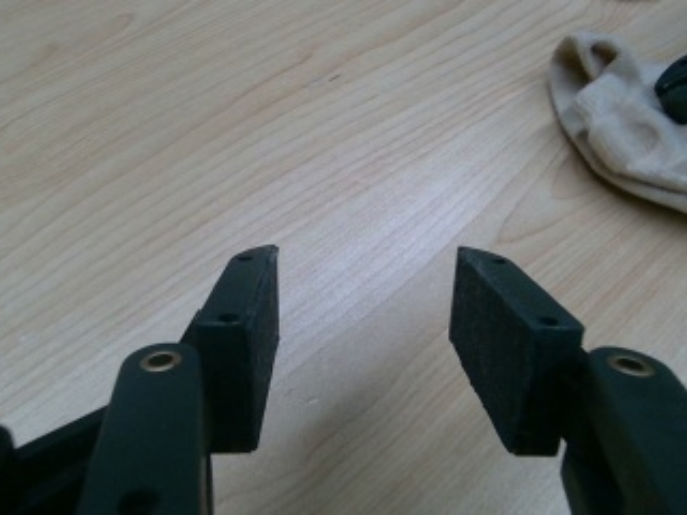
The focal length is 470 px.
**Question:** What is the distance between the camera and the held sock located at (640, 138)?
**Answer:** I'd say 0.18 metres.

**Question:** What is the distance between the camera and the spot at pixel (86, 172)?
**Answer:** I'd say 0.18 metres.

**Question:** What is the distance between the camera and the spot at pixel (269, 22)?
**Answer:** I'd say 0.24 metres.

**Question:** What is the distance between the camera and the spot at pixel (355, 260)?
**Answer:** I'd say 0.16 metres.

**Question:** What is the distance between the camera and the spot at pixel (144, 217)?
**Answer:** I'd say 0.17 metres.

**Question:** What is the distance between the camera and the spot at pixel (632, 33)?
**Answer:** I'd say 0.23 metres.

